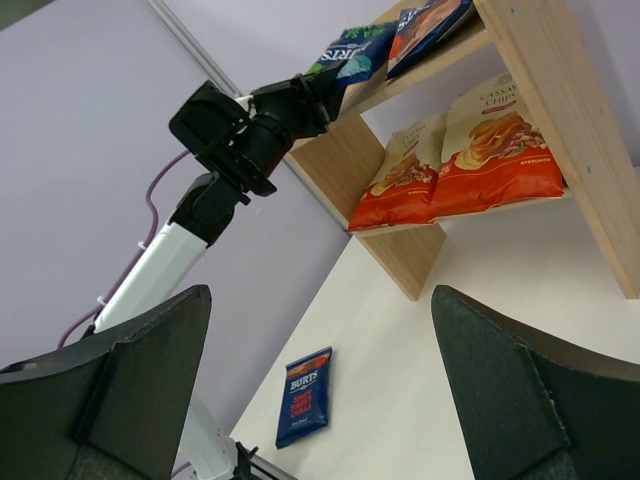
Distance from the point at (368, 385) to the point at (249, 20)?
A. 1813 mm B. 856 mm
Answer: B
What distance separates the point at (452, 456) from the camera?
A. 549 mm B. 5716 mm C. 2618 mm D. 1199 mm
Answer: A
I want to know how far the point at (249, 20) is from the camera.
A. 575 mm B. 1457 mm C. 915 mm
Answer: C
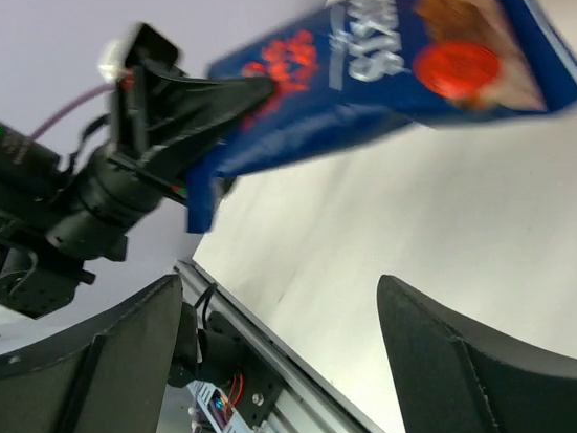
Distance from the point at (411, 93) to the point at (244, 83)?
A. 63 mm B. 40 mm C. 151 mm D. 97 mm
Answer: D
What distance separates the point at (142, 432) from the camera?
A. 53 mm B. 27 mm C. 107 mm
Answer: C
I want to know how far the point at (368, 368) is from the camera.
A. 205 mm B. 106 mm C. 396 mm D. 55 mm
Answer: C
